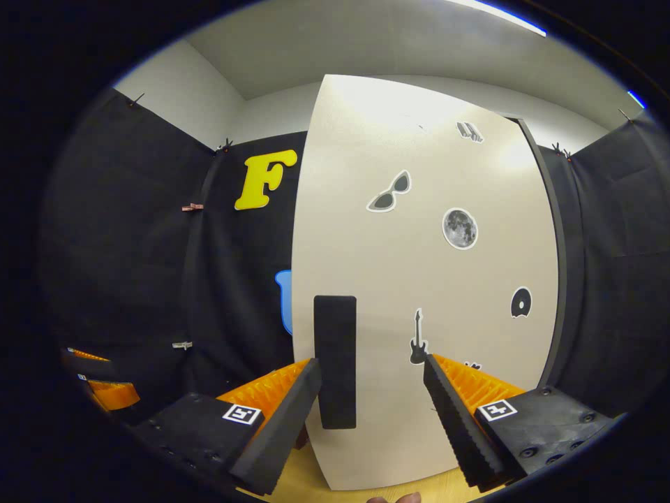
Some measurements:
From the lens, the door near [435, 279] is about 20.7 cm away.
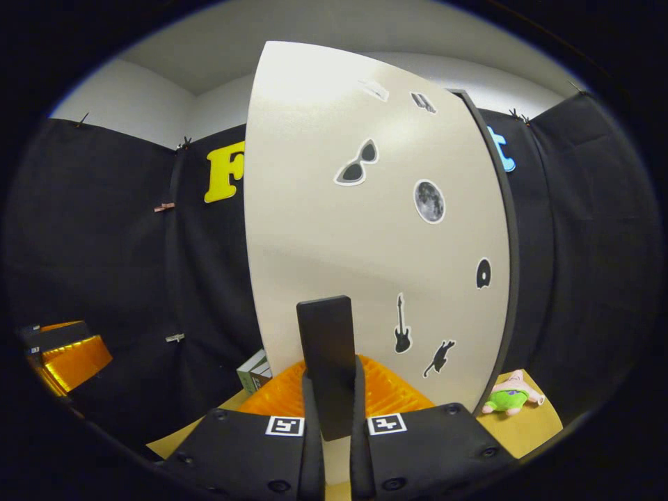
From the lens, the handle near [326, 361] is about 11.0 cm away.
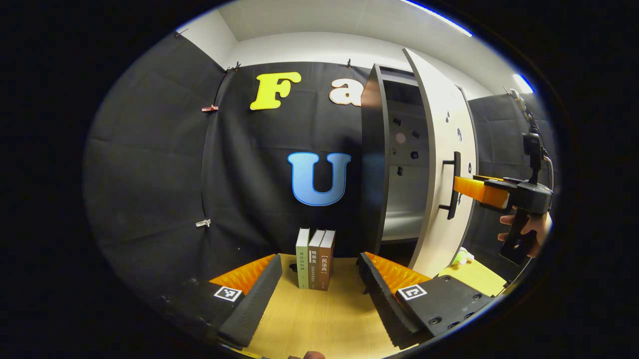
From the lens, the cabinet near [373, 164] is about 52.4 cm away.
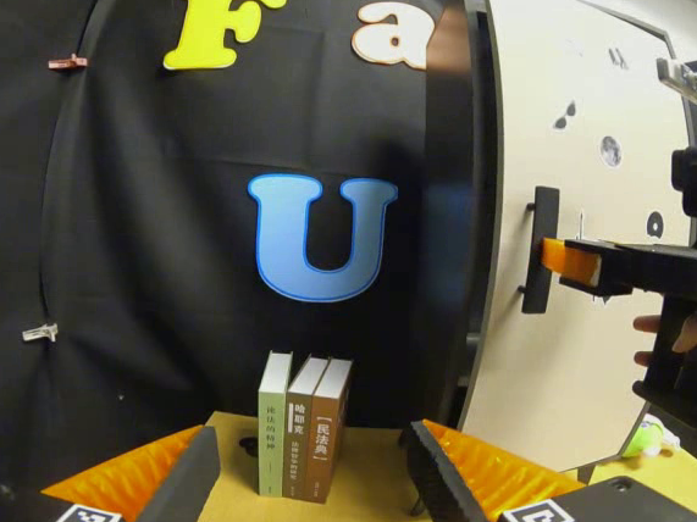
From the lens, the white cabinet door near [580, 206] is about 43.8 cm away.
